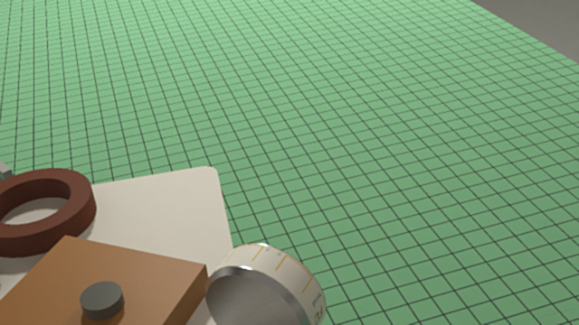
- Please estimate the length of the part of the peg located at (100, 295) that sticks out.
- approx. 0.011 m
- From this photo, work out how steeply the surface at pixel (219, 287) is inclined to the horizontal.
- approx. 90°
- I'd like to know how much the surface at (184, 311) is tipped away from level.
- approx. 90°
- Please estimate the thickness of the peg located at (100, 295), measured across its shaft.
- approx. 0.032 m
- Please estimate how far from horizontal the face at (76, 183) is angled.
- approx. 0°
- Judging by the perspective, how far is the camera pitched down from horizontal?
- approx. 32°
